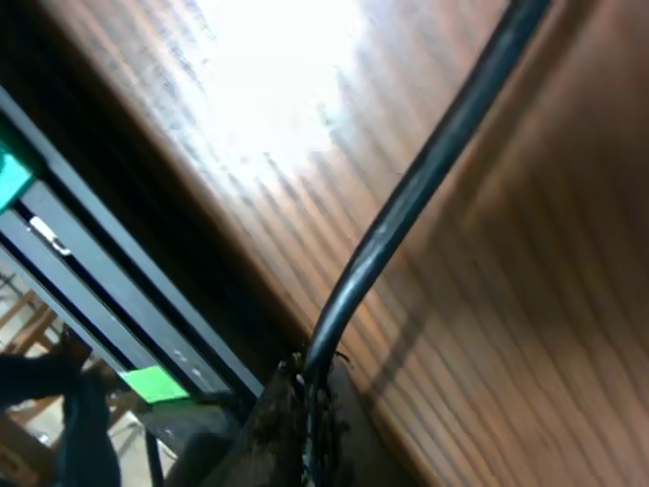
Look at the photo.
For pixel (185, 80) versus pixel (245, 298), closer to the camera is pixel (185, 80).
For pixel (39, 154) versus pixel (525, 103), closer to the camera is pixel (525, 103).
A straight line from pixel (39, 154) to pixel (525, 103) would be 105 mm long.
The distance from the camera to pixel (168, 164) is 111 mm.
The 3D distance between pixel (123, 282) and pixel (185, 80) comes to 56 mm.
The photo places pixel (123, 282) at a depth of 116 mm.
distance from pixel (15, 133) to pixel (168, 164) is roughly 35 mm
